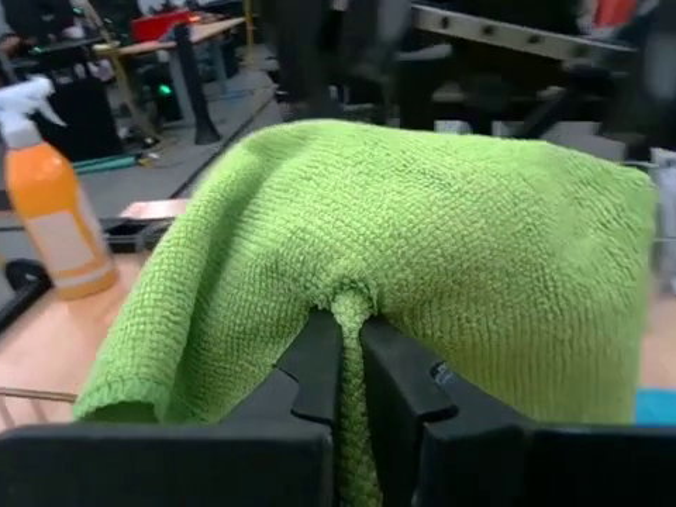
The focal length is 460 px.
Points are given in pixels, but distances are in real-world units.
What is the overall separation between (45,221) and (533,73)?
0.527m

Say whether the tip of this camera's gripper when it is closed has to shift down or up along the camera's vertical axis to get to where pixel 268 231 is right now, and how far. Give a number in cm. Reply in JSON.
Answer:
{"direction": "up", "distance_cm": 2.5}

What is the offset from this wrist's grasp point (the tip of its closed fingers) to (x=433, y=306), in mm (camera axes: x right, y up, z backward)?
(20, 8, 6)

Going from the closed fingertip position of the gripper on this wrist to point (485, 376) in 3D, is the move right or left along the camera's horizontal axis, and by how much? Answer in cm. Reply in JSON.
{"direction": "right", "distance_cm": 3.2}

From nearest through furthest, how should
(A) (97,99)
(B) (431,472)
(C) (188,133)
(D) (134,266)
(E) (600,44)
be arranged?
(B) (431,472) < (E) (600,44) < (D) (134,266) < (A) (97,99) < (C) (188,133)

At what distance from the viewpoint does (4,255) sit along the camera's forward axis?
273.1 centimetres

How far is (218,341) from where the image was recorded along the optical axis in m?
0.110

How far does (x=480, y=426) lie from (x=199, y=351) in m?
0.074

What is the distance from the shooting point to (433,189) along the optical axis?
0.367 feet

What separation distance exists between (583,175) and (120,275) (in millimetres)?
610

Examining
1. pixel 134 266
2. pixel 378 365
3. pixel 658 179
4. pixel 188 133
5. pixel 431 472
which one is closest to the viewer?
pixel 431 472

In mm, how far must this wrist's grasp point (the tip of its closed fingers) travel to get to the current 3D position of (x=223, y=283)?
33

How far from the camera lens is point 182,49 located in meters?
3.942

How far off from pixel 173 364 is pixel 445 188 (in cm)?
7.6

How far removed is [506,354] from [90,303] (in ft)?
1.904

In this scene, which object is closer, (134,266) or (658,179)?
(658,179)

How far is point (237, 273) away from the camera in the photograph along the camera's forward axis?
0.362 ft

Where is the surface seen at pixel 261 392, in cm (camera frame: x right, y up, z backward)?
(-1.1, -2.0, -6.5)

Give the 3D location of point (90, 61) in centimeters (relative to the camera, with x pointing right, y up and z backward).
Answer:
(-222.0, 172.8, -391.9)

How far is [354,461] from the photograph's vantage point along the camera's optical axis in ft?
0.277

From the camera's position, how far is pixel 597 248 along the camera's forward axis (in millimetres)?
116

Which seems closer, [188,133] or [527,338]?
[527,338]

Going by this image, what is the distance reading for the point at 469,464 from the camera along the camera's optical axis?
0.159ft

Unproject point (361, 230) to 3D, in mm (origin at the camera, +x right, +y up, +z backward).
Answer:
(5, 5, -104)

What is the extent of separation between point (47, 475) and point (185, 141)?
465.4 cm

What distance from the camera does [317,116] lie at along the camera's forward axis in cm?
53.4

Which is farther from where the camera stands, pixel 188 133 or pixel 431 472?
pixel 188 133
